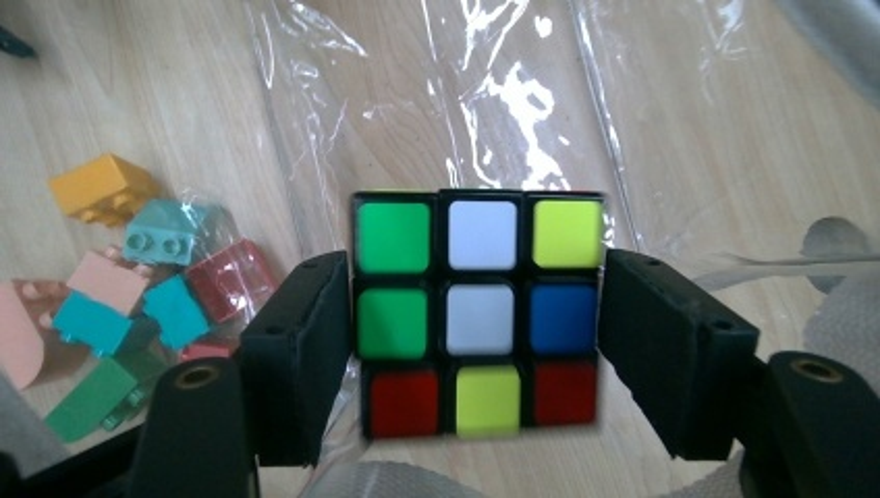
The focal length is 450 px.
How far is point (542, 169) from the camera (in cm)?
27.4
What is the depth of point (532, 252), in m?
0.102
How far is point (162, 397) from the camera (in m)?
0.060
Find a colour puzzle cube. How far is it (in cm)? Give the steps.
Location: (478, 260)
Opposite edges: (478, 191), (478, 436)
Span in the image = 436 - 191 = 245 px
Physical span ≈ 5.4 cm
Depth = focal length · physical span / span in the image = 450 · 5.4 / 245 = 9.9 cm
